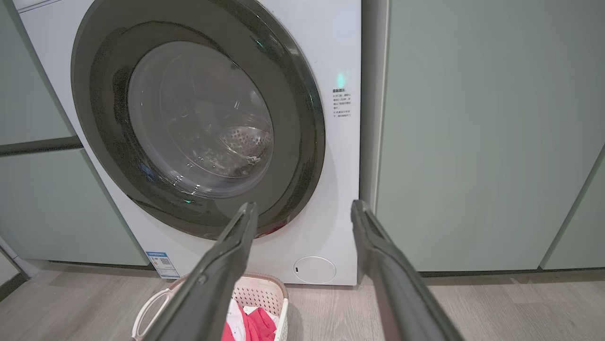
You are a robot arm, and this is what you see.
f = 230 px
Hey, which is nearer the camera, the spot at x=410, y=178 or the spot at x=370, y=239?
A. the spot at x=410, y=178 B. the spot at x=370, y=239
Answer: B
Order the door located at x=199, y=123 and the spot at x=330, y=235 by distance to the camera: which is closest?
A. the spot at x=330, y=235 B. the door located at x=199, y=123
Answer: B
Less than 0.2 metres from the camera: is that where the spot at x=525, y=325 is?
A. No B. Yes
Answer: A
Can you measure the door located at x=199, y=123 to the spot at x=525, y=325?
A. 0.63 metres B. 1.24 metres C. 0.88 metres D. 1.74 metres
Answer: C
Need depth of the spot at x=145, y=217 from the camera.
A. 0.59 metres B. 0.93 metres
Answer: A
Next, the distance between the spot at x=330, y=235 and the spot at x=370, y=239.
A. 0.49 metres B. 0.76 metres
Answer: A
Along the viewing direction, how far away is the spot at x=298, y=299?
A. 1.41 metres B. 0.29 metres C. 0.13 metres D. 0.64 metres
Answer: D
